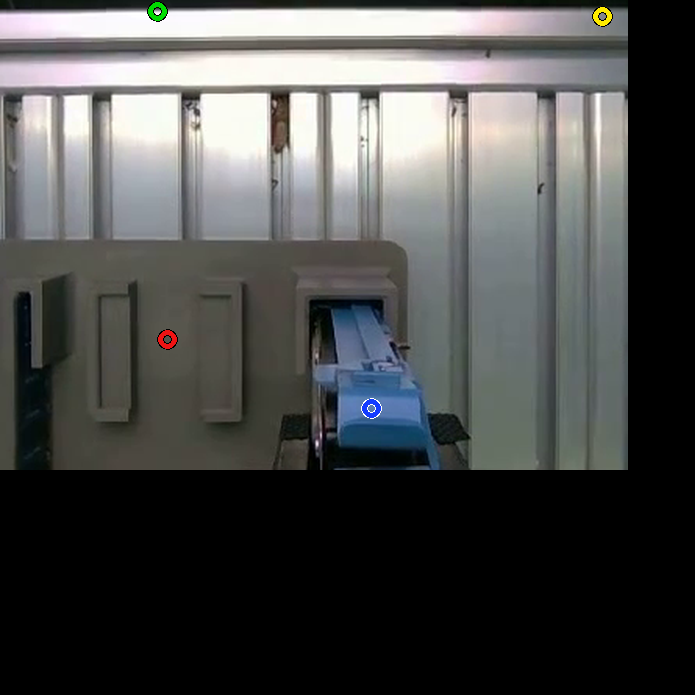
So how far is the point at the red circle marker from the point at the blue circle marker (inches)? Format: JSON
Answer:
{"result_in": 6.6}
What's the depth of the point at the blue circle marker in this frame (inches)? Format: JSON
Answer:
{"result_in": 5.0}
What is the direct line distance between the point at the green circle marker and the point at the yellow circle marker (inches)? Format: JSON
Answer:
{"result_in": 7.9}
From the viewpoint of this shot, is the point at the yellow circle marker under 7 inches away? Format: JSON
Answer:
{"result": false}
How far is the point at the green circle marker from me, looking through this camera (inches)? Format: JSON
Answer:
{"result_in": 10.8}
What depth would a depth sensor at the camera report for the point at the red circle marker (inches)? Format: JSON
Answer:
{"result_in": 10.8}
